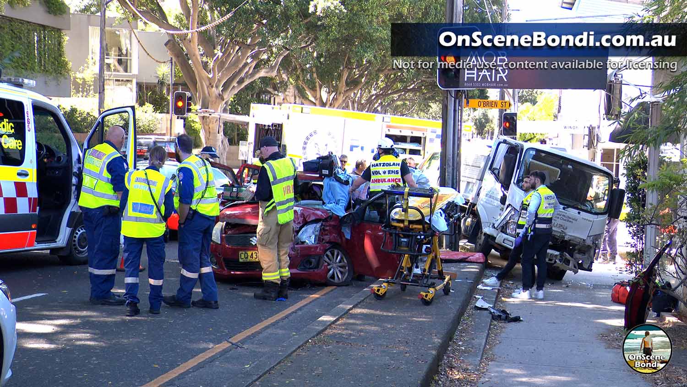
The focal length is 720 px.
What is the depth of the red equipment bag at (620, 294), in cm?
993.8
